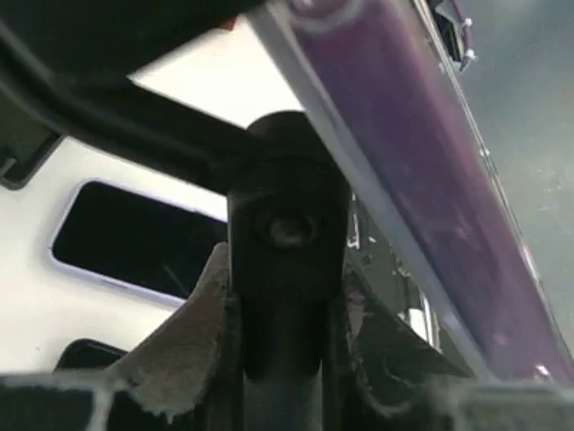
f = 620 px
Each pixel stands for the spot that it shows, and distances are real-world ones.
Q: How far are the spot at pixel x=510, y=183 and the spot at pixel x=543, y=274 from each other?
A: 0.09 m.
Q: the depth at the spot at pixel x=543, y=274?
A: 0.53 m.
Q: Give me the depth of the spot at pixel x=130, y=169.
A: 0.49 m.
Q: Give an estimate of the distance between the spot at pixel x=556, y=209 and the spot at pixel x=153, y=362.
A: 0.55 m.
Q: whether the spot at pixel x=153, y=362 is farther from the viewer than the spot at pixel x=510, y=183
(Y/N)
A: N.
